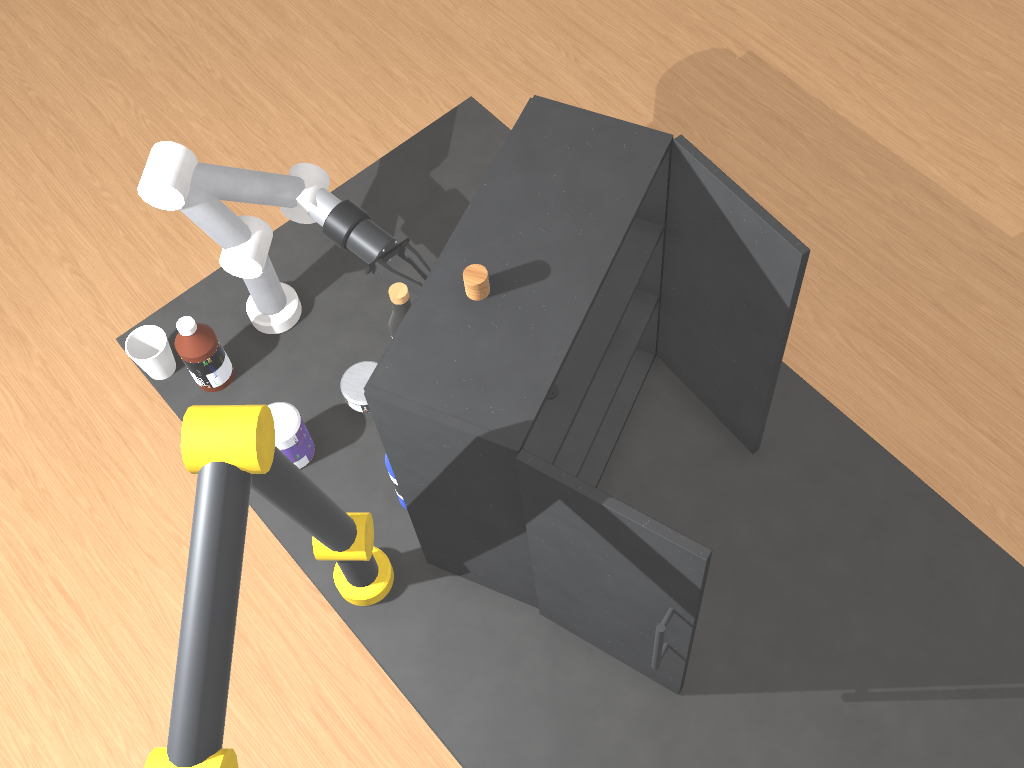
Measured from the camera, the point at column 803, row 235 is 301 centimeters away.
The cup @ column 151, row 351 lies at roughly 203 centimeters from the camera.
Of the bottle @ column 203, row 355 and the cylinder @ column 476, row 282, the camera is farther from the bottle.
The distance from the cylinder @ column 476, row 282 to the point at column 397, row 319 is 49 centimeters.
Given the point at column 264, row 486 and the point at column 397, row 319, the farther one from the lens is the point at column 397, row 319.
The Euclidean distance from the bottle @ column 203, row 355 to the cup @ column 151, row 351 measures 17 centimeters.
